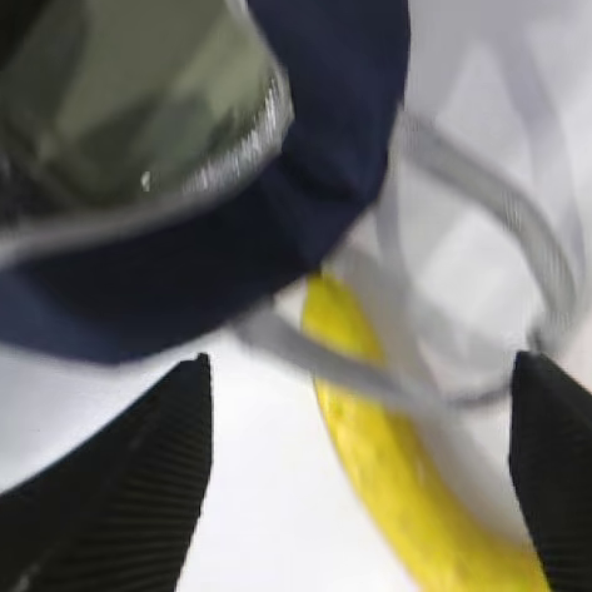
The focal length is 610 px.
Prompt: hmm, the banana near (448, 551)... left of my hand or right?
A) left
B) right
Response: B)

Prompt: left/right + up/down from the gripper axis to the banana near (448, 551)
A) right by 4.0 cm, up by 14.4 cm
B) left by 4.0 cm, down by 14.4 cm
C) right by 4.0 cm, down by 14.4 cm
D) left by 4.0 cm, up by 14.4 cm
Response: C)

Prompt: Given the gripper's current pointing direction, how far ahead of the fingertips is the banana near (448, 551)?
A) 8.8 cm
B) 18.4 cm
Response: A)

